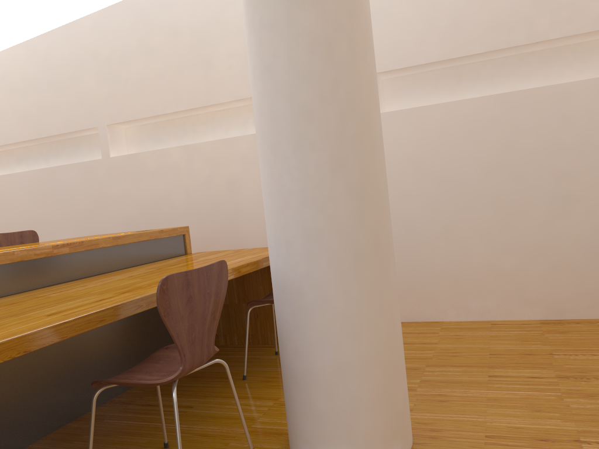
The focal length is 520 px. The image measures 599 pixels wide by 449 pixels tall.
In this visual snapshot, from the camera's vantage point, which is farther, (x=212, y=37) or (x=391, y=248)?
(x=212, y=37)

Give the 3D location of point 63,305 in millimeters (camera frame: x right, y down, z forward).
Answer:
(-761, 261, 1673)

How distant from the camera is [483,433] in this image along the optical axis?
1780 mm

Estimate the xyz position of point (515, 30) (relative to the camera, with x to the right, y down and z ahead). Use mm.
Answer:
(1272, -1145, 3062)

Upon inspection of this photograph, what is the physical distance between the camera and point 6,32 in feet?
15.2

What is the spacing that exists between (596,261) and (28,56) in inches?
180

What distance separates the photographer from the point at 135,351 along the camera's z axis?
271 cm

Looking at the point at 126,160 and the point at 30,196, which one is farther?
the point at 30,196

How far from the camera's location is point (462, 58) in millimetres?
3220

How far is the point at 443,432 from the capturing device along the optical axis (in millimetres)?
1819

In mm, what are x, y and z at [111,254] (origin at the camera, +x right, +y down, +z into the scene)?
(-971, 153, 2679)

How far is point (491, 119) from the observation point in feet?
10.3

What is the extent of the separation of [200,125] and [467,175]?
209 centimetres

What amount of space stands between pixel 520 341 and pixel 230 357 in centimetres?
161

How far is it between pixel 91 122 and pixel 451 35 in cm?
285

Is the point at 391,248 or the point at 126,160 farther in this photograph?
the point at 126,160

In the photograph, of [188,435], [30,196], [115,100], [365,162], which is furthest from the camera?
[30,196]

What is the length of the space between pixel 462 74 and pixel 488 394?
2.13m

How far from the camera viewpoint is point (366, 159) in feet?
5.29

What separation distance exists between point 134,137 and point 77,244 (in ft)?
6.85

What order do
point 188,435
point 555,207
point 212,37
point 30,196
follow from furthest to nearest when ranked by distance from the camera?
1. point 30,196
2. point 212,37
3. point 555,207
4. point 188,435

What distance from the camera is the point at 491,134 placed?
124 inches

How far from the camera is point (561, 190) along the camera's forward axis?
9.96 ft
